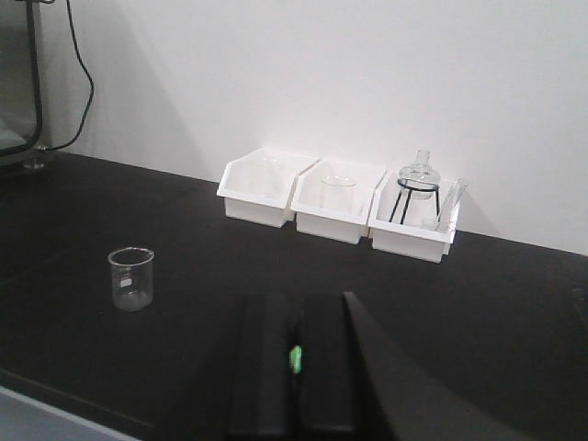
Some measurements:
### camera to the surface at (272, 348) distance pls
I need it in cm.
9.2cm

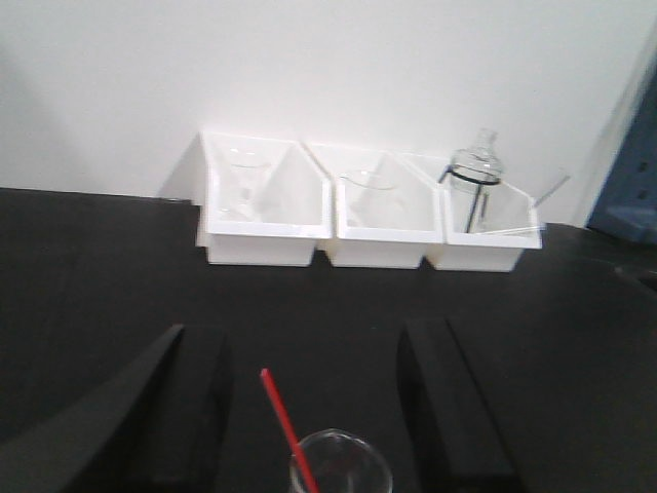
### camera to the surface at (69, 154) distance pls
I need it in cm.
71.5cm

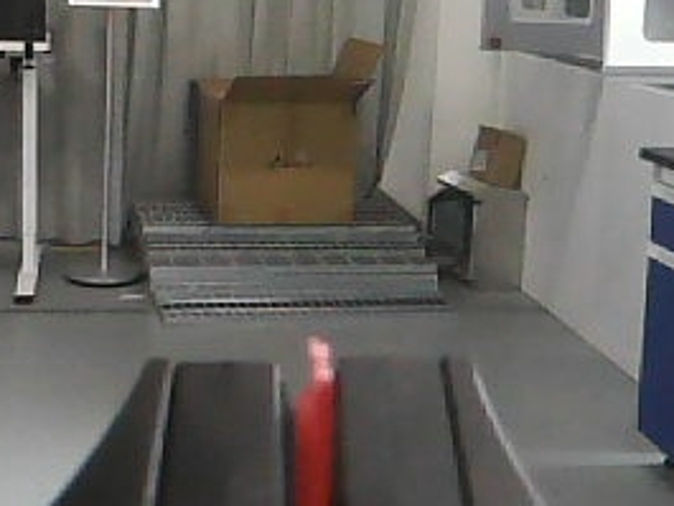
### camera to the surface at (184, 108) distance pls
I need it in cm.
465.5cm

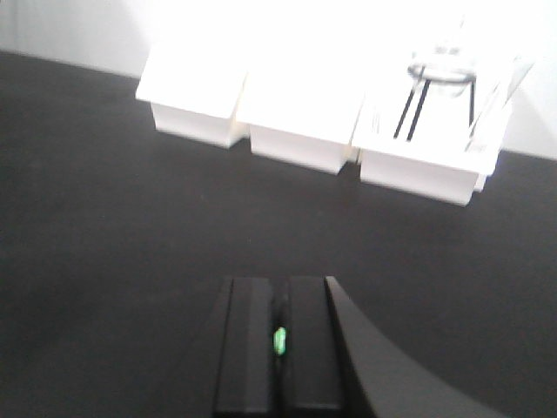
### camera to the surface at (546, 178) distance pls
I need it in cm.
58.1cm

